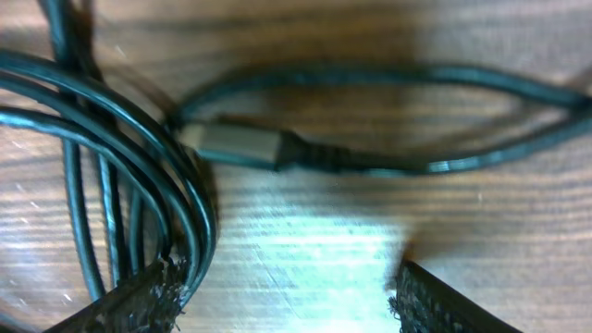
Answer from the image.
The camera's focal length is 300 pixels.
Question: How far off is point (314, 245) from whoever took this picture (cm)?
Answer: Its depth is about 9.6cm.

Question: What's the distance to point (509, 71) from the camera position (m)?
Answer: Roughly 0.068m from the viewpoint.

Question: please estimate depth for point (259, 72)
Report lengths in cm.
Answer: 7.4cm from the camera.

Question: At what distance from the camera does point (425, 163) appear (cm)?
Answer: 8.0cm or so.

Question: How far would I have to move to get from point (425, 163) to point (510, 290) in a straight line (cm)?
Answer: Around 5.7cm.

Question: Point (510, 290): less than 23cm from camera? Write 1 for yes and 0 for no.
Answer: 1

